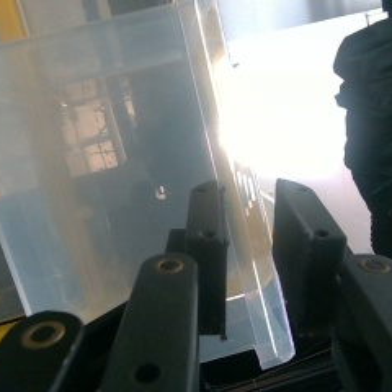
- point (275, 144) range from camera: 1.8 metres
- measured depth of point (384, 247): 1.6 metres
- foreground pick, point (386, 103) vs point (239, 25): point (386, 103)
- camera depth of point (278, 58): 1.7 metres
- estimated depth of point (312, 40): 1.7 metres
